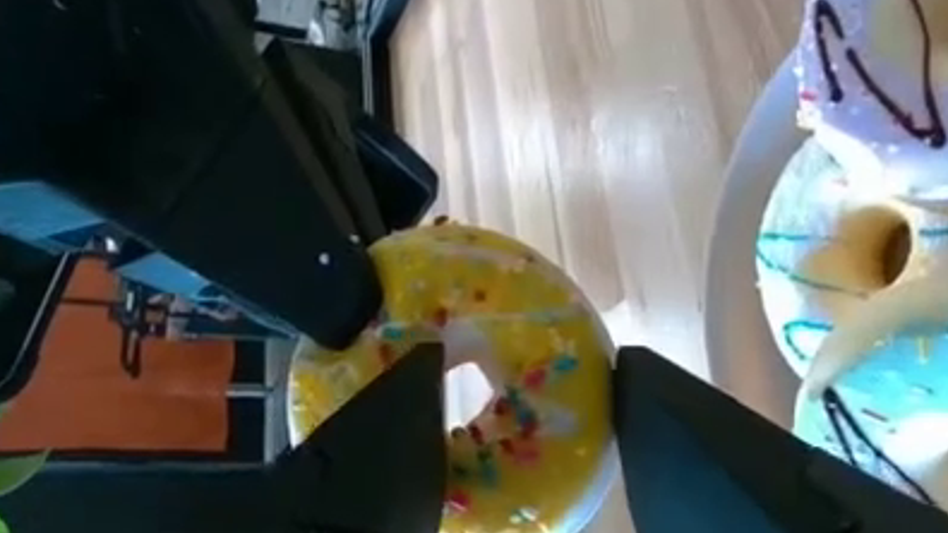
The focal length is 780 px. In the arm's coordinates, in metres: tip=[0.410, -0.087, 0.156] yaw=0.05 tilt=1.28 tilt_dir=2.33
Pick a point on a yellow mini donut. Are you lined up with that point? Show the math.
Yellow mini donut: at (526, 474)
Where the gripper would land if lowered vertically: (545, 388)
Gap right in the picture ≈ 0.001 m
Gap up in the picture ≈ -0.012 m
Picture right, in the arm's axes = (cos(yaw), sin(yaw)) = (cos(0.05), sin(0.05)) = (0.999, 0.050)
Picture up, in the arm's axes = (-sin(yaw), cos(yaw)) = (-0.050, 0.999)
Move = gap right * picture right + gap up * picture up = 0.001 * (0.999, 0.050) + (-0.012) * (-0.050, 0.999) = (0.002, -0.012) m
New position = tip + move = (0.410, -0.087) + (0.002, -0.012) = (0.412, -0.099) m
Length of the move = sqrt(0.002^2 + (-0.012)^2) = 0.012 m
Lined up (within 0.02 m)? 0.012 < 0.02, so yes
